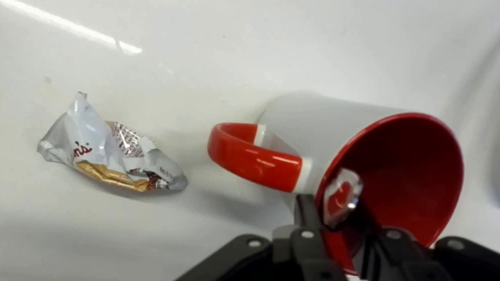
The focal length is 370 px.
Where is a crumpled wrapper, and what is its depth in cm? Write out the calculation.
Position in the image: (107, 146)
Endpoints: (56, 120), (153, 190)
Size in pixels = sqrt((153 - 56)^2 + (190 - 120)^2) = 120 px
Actual size: about 7.0 cm
Depth = focal length * actual size / size in pixels = 370 * 7.0 / 120 = 21.6 cm
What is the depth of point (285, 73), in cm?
26.2
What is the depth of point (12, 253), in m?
0.27
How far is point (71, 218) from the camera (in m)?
0.27
